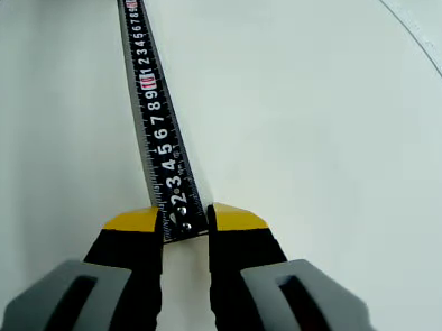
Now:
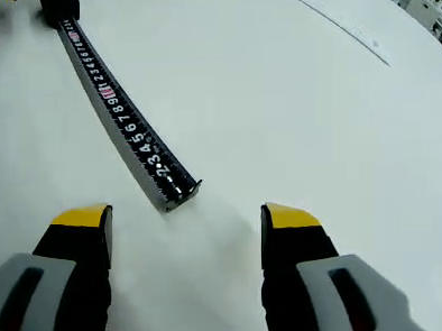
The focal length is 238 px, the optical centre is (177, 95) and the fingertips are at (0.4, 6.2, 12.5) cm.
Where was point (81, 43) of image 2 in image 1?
[137, 13]
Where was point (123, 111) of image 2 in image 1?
[159, 111]
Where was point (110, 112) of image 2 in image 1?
[142, 109]
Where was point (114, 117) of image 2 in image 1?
[146, 116]
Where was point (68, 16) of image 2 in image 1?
out of view
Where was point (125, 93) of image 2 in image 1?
[166, 88]
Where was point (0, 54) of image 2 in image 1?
[56, 10]
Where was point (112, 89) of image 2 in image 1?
[155, 78]
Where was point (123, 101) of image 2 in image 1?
[163, 97]
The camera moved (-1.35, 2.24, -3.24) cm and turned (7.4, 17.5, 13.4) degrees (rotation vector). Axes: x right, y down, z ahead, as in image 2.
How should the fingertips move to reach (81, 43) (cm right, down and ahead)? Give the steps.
In image 1: (137, 13)
Lens distortion: too large to triangulate
Depth ≈ 22.7 cm
Right of the camera ≈ -9.9 cm
Down from the camera ≈ -5.4 cm
From the fingertips = (right, down, depth) − fingertips = (-9.9, -5.4, 22.7) − (0.4, 6.2, 12.5) = (-10.3, -11.6, 10.2) cm
Would the fingertips close on that exact spot? no
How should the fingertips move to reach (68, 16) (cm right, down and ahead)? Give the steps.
In image 1: out of view, so can't triangulate
Depth ≈ 25.9 cm
Right of the camera ≈ -13.3 cm
Down from the camera ≈ -9.7 cm
From the fingertips = (right, down, depth) − fingertips = (-13.3, -9.7, 25.9) − (0.4, 6.2, 12.5) = (-13.7, -15.9, 13.4) cm
Would the fingertips close on that exact spot? no
